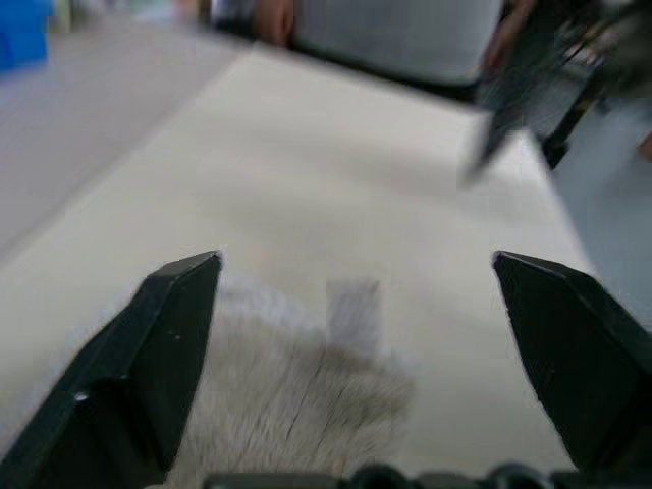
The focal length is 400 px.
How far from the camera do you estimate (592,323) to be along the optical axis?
0.225 ft

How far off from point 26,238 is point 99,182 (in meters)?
0.066

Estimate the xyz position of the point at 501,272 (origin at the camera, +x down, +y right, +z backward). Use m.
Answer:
(0.007, 0.046, -0.104)

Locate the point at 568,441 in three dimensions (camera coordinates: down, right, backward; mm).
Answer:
(37, 46, -75)

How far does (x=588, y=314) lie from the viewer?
0.228 ft

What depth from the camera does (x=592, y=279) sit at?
0.253 ft

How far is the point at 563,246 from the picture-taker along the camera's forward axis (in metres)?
0.341

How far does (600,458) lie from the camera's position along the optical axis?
6.7cm

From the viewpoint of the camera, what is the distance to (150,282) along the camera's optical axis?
0.244ft

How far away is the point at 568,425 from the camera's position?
2.94 inches

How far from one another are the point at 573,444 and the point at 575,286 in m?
0.029

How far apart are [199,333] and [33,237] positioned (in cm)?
20.1

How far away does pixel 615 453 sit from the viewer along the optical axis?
65 mm

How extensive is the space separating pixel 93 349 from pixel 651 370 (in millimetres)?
84

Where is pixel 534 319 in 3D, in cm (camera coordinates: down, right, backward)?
(1.6, 4.5, -8.7)

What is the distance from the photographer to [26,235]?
0.751ft

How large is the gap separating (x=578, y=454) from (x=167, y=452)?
0.241 feet
